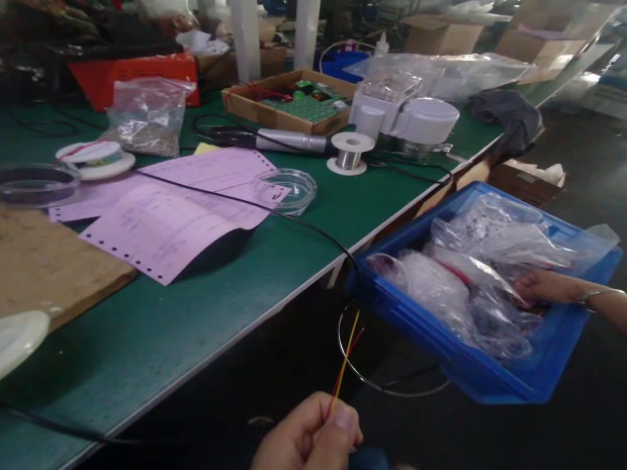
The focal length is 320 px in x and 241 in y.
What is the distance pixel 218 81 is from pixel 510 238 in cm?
66.7

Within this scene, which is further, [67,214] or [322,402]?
[67,214]

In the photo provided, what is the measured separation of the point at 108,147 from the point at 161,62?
0.215 m

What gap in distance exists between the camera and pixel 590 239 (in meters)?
0.549

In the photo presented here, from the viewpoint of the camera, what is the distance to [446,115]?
379 mm

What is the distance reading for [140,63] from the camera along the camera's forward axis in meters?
0.438

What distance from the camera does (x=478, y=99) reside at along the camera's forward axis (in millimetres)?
580

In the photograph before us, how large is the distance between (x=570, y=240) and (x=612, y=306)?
26.1 centimetres

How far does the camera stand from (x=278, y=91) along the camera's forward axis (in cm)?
55.0

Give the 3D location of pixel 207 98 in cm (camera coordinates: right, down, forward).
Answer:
(-20.3, -34.3, 56.5)

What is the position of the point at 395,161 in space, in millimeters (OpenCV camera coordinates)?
(125, -148, 452)

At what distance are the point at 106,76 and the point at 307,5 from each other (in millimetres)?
378

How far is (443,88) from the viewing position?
589 millimetres

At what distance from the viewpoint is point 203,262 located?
1.079ft

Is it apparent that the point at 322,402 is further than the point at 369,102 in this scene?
No

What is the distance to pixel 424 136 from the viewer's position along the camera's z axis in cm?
41.5

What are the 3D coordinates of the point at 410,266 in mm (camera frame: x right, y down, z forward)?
(152, 61, 497)

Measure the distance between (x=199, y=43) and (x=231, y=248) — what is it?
57.5 centimetres

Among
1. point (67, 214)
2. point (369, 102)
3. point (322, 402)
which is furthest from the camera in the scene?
point (369, 102)

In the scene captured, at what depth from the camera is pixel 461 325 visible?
422mm

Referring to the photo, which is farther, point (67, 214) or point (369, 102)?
point (369, 102)

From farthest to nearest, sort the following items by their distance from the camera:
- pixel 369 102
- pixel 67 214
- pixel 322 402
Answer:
pixel 369 102 → pixel 67 214 → pixel 322 402

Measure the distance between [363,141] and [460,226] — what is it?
1.041ft
